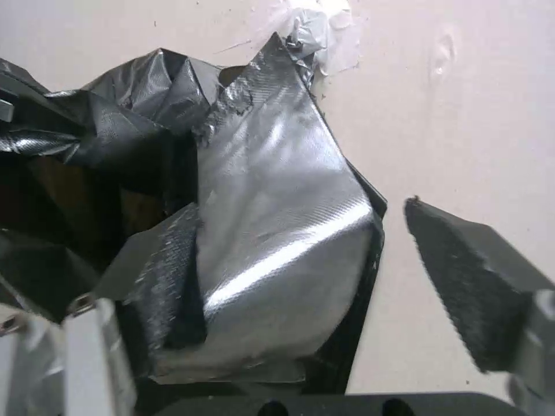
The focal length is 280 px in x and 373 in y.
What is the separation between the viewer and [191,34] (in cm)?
39.6

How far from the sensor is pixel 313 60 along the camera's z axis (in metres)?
0.331

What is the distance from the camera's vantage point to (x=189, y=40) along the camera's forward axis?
39.7cm

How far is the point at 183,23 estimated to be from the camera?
40.0 centimetres

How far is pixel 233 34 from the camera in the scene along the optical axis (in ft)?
1.228

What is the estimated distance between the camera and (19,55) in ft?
1.688

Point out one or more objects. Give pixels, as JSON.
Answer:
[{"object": "trash bag", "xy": [278, 232]}]
